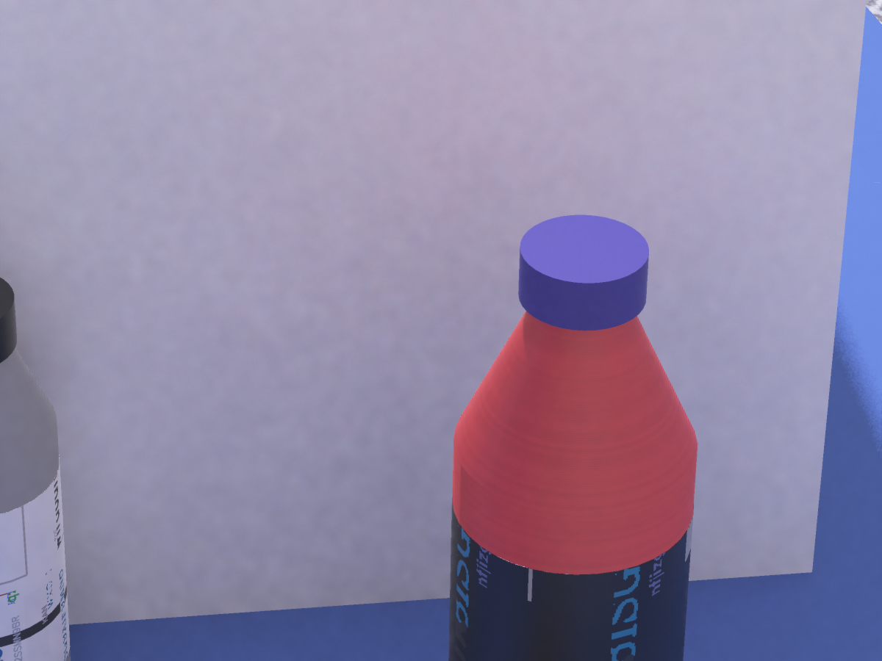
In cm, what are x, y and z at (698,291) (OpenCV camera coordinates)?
(7.0, -1.0, 92.0)

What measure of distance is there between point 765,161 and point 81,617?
0.23 meters

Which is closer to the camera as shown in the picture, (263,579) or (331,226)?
(331,226)

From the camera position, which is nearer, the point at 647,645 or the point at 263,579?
the point at 647,645

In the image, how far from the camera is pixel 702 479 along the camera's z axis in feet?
3.13

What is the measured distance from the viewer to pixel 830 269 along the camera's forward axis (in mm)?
922

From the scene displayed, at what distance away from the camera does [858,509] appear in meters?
1.00

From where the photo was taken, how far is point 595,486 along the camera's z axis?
789mm

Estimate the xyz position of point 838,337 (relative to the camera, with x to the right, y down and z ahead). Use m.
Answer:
(0.127, 0.002, 1.083)

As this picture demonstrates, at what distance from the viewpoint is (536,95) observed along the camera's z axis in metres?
0.88

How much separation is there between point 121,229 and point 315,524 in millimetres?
112

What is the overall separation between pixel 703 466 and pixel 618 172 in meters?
0.10

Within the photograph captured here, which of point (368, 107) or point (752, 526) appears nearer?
point (368, 107)

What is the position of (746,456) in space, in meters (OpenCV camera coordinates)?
(0.086, 0.036, 0.953)

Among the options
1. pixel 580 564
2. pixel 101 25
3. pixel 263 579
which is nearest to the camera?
pixel 580 564

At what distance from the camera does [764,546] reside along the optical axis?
971mm

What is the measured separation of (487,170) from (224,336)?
85 mm

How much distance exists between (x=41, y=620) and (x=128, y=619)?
0.06 meters

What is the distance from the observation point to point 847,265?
3.671 ft

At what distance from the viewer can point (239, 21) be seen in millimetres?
856

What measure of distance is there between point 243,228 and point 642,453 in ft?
0.49

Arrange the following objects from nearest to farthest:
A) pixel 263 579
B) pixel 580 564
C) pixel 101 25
pixel 580 564
pixel 101 25
pixel 263 579

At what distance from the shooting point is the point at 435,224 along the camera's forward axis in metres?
0.90
